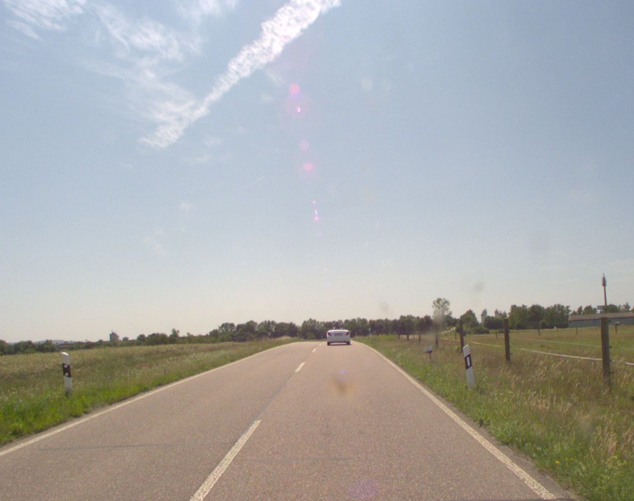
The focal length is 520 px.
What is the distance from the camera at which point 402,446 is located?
5.94m

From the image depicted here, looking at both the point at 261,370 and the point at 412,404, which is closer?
the point at 412,404

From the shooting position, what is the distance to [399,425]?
7.04m

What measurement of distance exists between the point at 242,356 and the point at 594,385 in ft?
62.0

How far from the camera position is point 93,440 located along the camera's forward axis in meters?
6.74

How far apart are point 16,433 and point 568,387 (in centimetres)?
881

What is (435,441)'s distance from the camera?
6096 millimetres

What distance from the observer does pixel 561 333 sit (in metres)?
36.3

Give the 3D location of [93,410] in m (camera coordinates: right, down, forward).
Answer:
(-4.10, 2.90, 9.32)

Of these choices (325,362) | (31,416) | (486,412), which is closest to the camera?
(486,412)

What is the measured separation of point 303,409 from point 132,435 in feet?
9.08

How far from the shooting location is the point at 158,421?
808cm

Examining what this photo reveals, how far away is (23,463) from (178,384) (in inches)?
296

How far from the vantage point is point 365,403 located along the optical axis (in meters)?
9.05

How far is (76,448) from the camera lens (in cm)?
630

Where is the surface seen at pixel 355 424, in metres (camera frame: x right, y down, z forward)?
(0.55, 2.47, 7.19)

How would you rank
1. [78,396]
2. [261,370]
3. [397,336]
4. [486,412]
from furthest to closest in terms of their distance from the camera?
1. [397,336]
2. [261,370]
3. [78,396]
4. [486,412]

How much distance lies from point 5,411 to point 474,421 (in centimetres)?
730

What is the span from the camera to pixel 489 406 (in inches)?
294

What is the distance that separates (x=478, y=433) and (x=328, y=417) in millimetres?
2284

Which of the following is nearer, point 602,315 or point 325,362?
point 602,315

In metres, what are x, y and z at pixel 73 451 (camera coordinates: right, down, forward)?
(-2.97, 2.42, 6.13)
